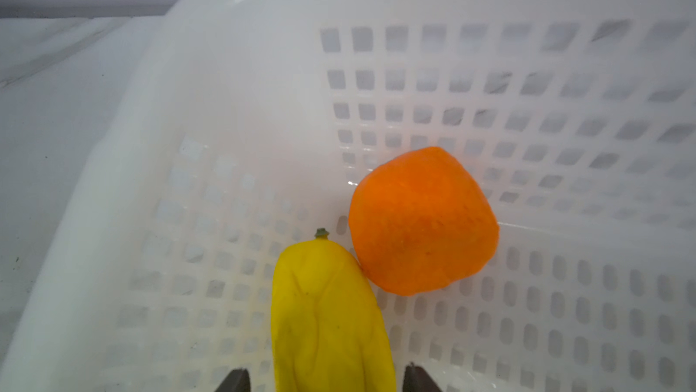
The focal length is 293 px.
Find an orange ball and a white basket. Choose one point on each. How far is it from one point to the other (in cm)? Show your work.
Orange ball: at (420, 220), depth: about 10.3 cm
White basket: at (587, 144), depth: about 10.1 cm
Offset across the image: about 6.3 cm
Depth offset = 10.3 - 10.1 = 0.2 cm
Total distance = sqrt(offset across the image^2 + depth offset^2) = sqrt(6.3^2 + 0.2^2) = 6.3 cm
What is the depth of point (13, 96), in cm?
28.9
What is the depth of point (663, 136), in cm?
9.2
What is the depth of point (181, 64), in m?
0.088
